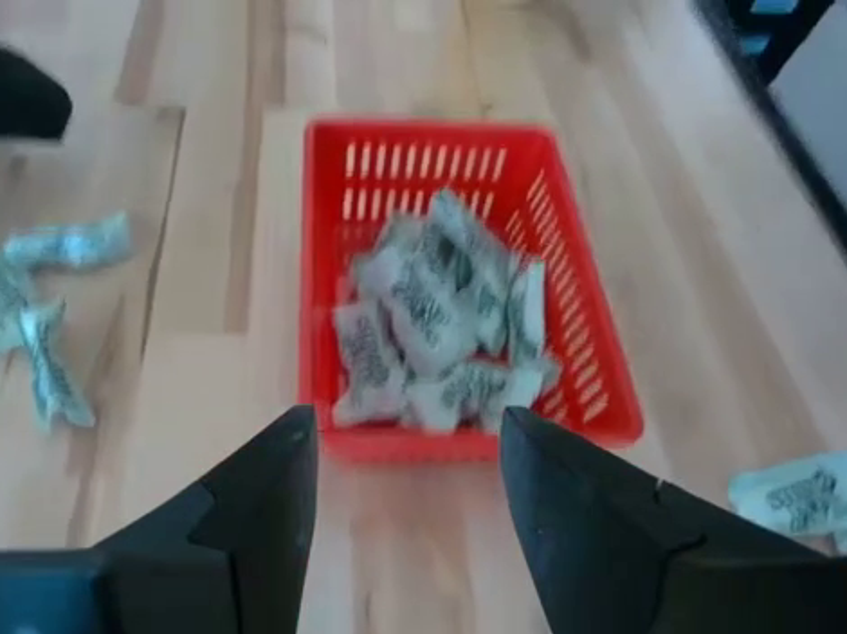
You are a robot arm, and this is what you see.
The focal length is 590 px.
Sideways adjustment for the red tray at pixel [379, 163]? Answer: left 0.1 cm
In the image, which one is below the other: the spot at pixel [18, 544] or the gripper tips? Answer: the spot at pixel [18, 544]
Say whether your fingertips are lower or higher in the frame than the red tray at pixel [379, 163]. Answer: lower
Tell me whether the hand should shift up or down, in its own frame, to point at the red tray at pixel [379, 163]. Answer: up
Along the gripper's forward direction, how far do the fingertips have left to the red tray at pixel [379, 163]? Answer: approx. 18.6 cm
